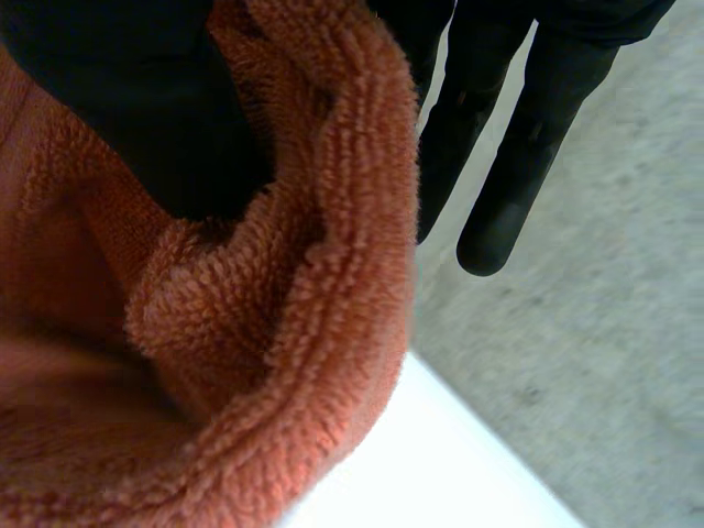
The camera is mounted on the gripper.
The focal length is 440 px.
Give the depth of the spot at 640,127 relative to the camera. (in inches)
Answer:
21.8 inches.
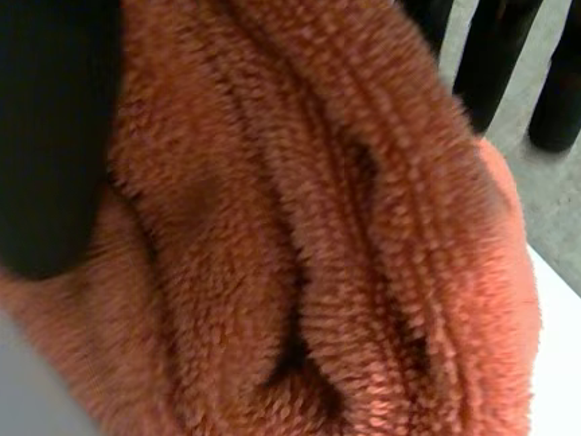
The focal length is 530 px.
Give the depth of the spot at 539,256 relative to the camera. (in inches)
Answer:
23.2 inches.
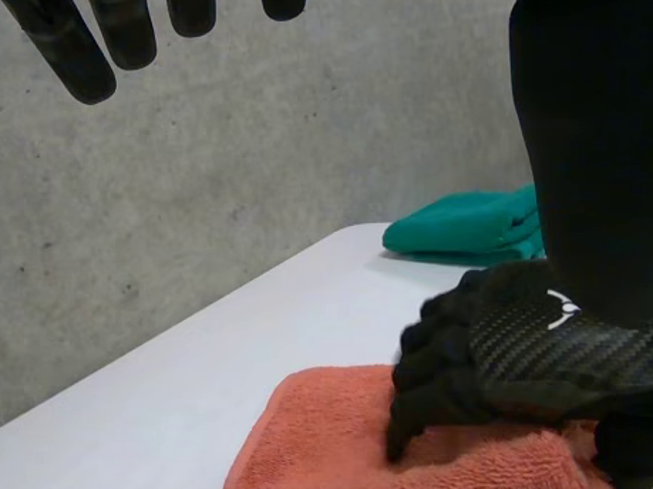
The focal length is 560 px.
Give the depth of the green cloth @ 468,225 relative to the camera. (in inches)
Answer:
26.2 inches.
